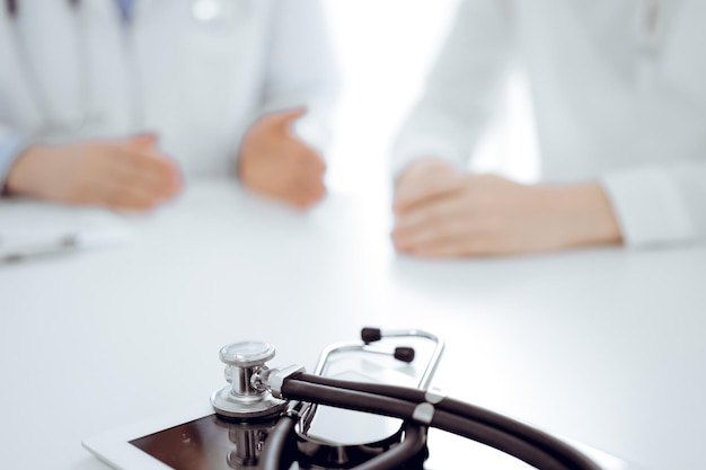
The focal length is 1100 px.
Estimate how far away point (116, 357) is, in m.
0.64
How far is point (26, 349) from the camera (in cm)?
65.2
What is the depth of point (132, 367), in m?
0.63
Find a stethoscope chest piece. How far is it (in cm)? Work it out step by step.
Location: (244, 382)
Edges: (245, 418), (246, 342)
Apparent size = sqrt((246 - 245)**2 + (418 - 342)**2) = 76 px
Actual size ~ 3.8 cm
Depth = focal length * actual size / apparent size = 1100 * 3.8 / 76 = 55.0 cm
